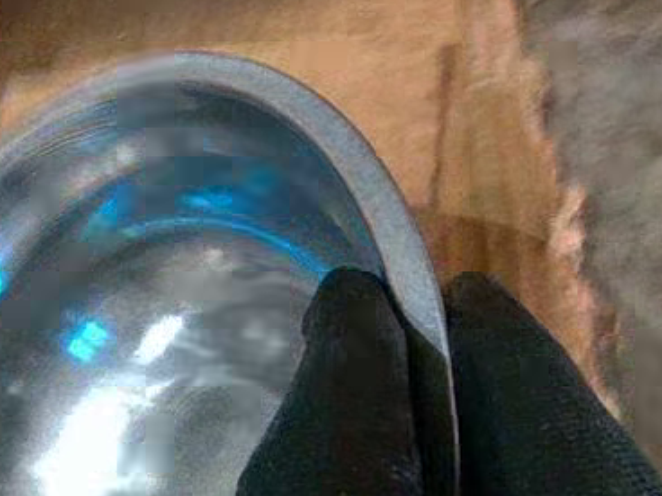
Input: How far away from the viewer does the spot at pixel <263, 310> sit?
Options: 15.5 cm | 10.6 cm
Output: 15.5 cm
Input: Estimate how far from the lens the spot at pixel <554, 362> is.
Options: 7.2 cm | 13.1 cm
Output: 7.2 cm
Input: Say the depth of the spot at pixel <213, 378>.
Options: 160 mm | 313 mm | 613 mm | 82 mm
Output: 160 mm
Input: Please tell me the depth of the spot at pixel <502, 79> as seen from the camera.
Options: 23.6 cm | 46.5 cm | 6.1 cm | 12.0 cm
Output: 23.6 cm
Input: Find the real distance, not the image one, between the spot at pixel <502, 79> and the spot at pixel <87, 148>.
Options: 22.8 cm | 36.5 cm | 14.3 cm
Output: 14.3 cm
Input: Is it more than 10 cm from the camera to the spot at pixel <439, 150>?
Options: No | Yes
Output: Yes
